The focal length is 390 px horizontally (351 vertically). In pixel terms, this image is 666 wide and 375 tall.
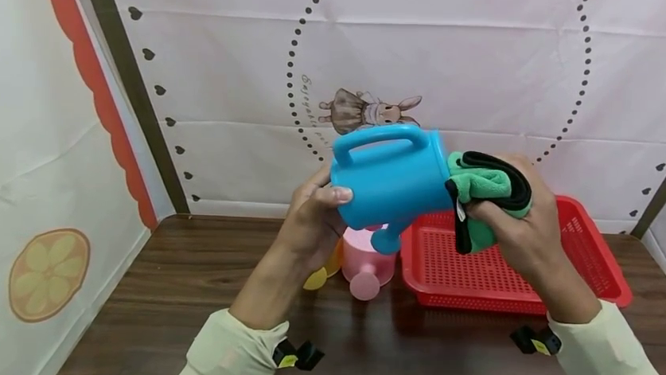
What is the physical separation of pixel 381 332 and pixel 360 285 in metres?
0.133

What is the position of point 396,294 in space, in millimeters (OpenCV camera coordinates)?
(110, 204, 668)

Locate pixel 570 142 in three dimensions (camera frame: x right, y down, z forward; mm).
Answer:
(422, -90, 638)

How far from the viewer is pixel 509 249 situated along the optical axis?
334mm

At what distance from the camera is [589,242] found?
621 millimetres

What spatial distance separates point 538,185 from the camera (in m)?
0.335

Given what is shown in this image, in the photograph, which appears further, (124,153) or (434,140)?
(124,153)

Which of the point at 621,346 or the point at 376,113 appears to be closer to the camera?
the point at 621,346

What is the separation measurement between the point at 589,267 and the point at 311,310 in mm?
470

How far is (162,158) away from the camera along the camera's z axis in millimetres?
749

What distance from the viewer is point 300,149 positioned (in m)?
0.717

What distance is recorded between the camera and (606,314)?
33.7 cm

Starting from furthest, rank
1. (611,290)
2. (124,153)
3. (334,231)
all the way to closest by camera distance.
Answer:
(124,153), (611,290), (334,231)

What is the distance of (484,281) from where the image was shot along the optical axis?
0.672m

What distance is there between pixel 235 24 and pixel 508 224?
0.477 m

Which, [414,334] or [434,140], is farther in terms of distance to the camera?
[414,334]

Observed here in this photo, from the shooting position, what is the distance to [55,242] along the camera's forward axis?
577mm

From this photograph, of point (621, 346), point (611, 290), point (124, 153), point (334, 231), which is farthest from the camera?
point (124, 153)

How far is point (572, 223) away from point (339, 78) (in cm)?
51.8

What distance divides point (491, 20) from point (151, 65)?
51.9 centimetres

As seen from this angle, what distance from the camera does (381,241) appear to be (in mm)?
497

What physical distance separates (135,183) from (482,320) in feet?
2.127

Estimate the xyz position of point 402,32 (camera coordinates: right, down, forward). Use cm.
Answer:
(10.3, -25.6, 55.6)
